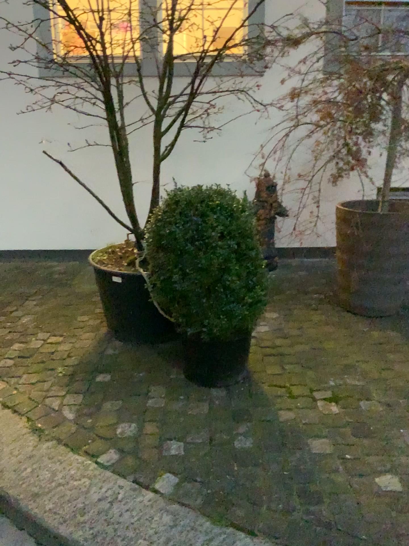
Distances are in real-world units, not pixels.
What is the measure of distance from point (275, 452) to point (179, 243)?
38.5 inches

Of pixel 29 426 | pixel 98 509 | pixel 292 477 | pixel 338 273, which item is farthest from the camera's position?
pixel 338 273

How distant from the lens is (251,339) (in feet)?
9.39

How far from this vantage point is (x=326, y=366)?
2518 millimetres

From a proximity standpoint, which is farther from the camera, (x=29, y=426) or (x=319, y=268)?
(x=319, y=268)

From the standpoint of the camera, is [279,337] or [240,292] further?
[279,337]

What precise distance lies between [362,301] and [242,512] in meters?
1.96

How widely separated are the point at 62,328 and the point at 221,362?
127 cm

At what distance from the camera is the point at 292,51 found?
100 inches

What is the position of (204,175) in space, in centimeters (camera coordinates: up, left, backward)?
(88, -1, -431)

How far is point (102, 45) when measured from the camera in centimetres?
198

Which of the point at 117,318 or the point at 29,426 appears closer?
the point at 29,426

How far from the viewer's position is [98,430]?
200cm

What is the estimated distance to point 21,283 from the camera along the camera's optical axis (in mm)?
3859

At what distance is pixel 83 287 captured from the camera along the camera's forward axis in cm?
379

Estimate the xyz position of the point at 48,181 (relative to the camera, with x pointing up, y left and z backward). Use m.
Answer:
(0.84, 1.51, -4.41)

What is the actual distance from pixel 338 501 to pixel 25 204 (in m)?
3.90

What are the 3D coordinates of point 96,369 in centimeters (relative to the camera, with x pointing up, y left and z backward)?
(-57, 60, -251)

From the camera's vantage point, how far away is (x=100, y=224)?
4.52m

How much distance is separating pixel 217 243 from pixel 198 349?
589mm

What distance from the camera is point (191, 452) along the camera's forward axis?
186cm

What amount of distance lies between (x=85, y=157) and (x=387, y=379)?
130 inches

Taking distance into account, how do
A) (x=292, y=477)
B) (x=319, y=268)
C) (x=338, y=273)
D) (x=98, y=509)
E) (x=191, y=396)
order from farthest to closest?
1. (x=319, y=268)
2. (x=338, y=273)
3. (x=191, y=396)
4. (x=292, y=477)
5. (x=98, y=509)
